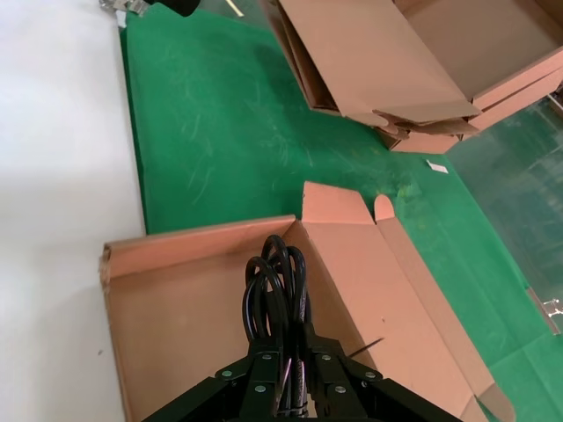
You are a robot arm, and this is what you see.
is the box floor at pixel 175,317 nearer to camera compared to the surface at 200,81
yes
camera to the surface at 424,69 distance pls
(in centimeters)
49.8
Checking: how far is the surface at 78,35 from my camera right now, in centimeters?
44.7
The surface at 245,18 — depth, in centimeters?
66.2
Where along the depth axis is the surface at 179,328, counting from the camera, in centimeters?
28.7
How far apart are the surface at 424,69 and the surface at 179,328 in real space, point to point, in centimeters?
47.4
